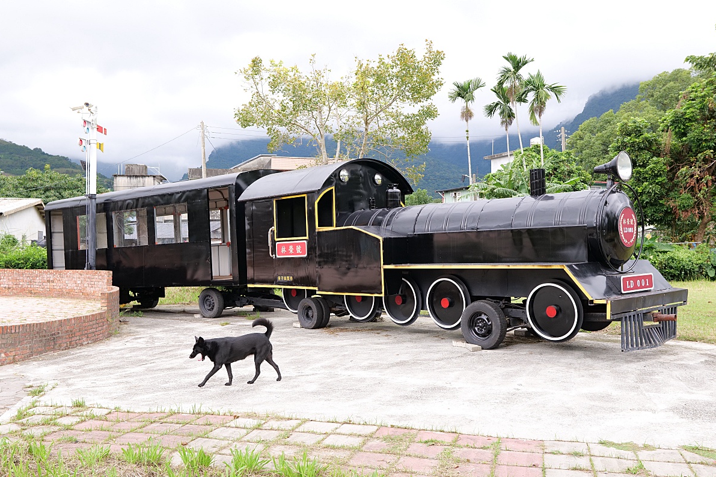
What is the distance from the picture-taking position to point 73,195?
1539 inches

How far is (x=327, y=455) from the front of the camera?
3629 mm

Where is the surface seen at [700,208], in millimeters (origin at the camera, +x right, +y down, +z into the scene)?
(12446, -1082, 20694)

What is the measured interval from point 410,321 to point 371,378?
280cm

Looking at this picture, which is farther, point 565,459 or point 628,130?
point 628,130

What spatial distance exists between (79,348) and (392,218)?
5.13m

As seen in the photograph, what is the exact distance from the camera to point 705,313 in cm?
1000

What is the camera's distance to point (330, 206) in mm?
9812

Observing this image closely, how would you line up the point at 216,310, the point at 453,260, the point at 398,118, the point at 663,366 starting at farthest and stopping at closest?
the point at 398,118 → the point at 216,310 → the point at 453,260 → the point at 663,366

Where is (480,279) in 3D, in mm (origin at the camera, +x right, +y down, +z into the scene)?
(1700, 573, 7934)

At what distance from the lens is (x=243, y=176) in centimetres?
1154

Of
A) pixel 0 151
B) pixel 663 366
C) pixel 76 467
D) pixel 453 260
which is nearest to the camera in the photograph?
pixel 76 467

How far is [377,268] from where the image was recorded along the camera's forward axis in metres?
8.62

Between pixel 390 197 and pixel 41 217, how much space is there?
32.1 metres

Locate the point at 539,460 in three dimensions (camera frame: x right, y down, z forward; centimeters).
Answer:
(112, 136, 350)

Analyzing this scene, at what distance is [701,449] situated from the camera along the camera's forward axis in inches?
146

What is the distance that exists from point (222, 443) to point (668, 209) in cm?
2178

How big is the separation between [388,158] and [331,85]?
3.44m

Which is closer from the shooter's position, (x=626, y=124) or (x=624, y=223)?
(x=624, y=223)

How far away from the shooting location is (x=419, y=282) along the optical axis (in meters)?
8.67

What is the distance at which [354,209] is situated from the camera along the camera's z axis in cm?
1002

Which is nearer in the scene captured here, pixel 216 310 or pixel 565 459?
pixel 565 459

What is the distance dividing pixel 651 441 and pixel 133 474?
339 centimetres
